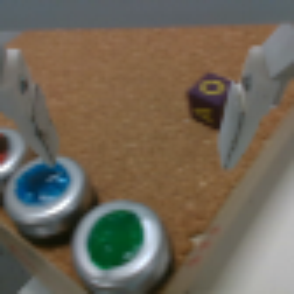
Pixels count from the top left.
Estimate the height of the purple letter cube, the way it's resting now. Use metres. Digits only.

0.036

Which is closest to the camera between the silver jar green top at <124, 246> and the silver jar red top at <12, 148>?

silver jar green top

